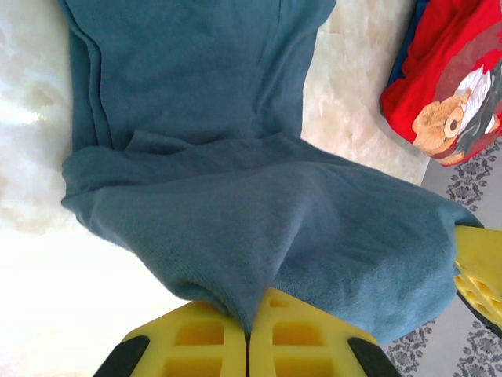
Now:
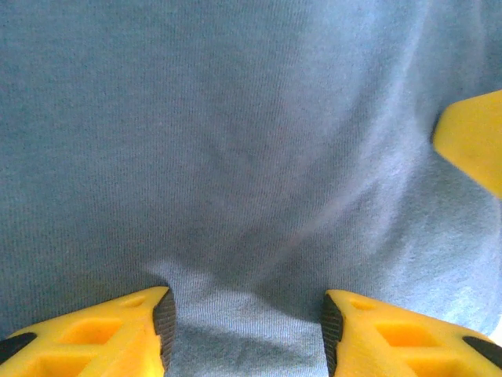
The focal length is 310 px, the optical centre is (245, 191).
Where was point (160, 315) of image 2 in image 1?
on the gripper
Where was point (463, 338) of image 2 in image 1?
on the gripper
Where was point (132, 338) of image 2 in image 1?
on the gripper
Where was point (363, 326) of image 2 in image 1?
on the gripper
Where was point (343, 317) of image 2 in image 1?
on the gripper
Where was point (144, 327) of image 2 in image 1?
on the gripper
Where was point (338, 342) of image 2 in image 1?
on the gripper
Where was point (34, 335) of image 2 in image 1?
on the gripper
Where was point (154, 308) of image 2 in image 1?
on the gripper
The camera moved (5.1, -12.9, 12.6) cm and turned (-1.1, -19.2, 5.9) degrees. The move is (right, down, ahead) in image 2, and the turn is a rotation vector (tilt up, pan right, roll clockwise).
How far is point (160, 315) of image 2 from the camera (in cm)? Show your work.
Same point in image 1: it moves with the camera, so can't triangulate
Depth by eye ~ 8.0 cm
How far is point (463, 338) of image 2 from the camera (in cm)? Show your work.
Same point in image 1: it moves with the camera, so can't triangulate
Depth by eye ~ 6.4 cm
